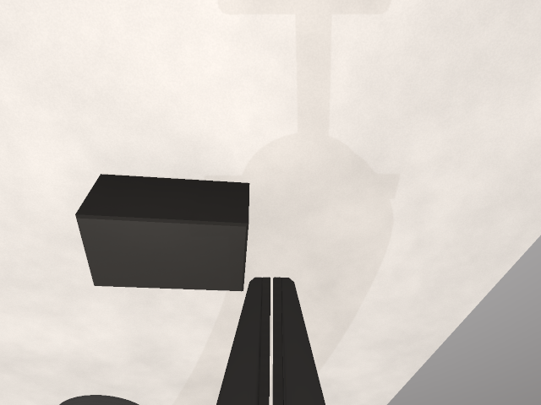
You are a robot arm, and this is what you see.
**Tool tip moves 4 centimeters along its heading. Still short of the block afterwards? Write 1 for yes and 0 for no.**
1

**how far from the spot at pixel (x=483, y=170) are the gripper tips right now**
About 16.4 centimeters.

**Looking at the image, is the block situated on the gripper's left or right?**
Left.

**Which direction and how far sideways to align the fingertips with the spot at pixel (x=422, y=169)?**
Right: 8.2 centimeters.

